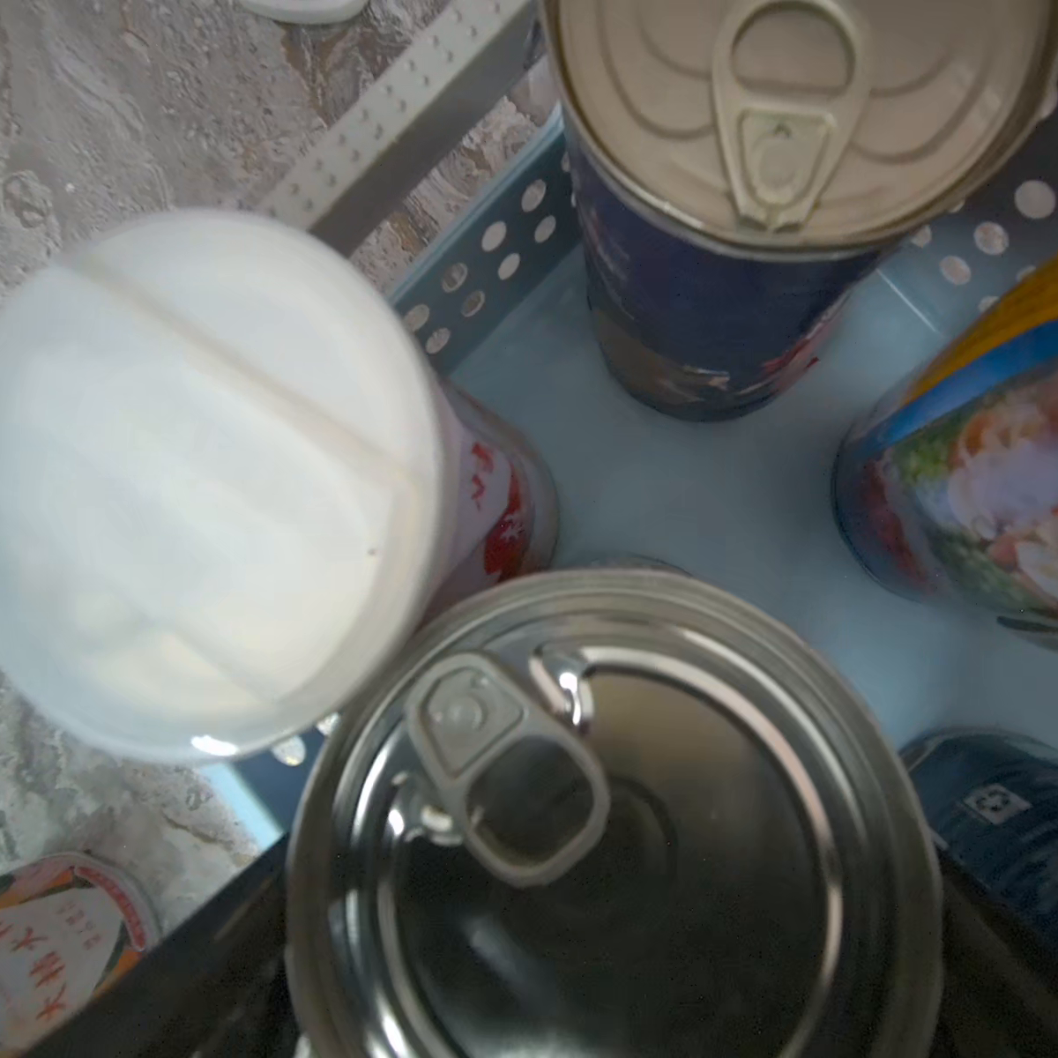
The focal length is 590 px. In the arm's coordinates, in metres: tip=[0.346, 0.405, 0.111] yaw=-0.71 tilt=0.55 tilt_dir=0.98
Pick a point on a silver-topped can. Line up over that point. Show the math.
Silver-topped can: pixel (778, 130)
Spot straight below the gripper: (634, 718)
Offset right in the picture ≈ 0.023 m
Offset up in the picture ≈ 0.099 m
Picture right, in the arm's axes = (cos(yaw), sin(yaw)) = (cos(-0.71), sin(-0.71)) = (0.758, -0.652)
Picture up, in the arm's axes = (-sin(yaw), cos(yaw)) = (0.652, 0.758)
Move = offset right × picture right + offset up × picture up = 0.023 × (0.758, -0.652) + 0.099 × (0.652, 0.758) = (0.082, 0.060) m
Target = tip + move = (0.346, 0.405) + (0.082, 0.060) = (0.428, 0.465) m
Length of the move = √(0.082² + 0.060²) = 0.102 m
Lined up before the move (within 0.02 m)? 0.102 ≥ 0.02, so no
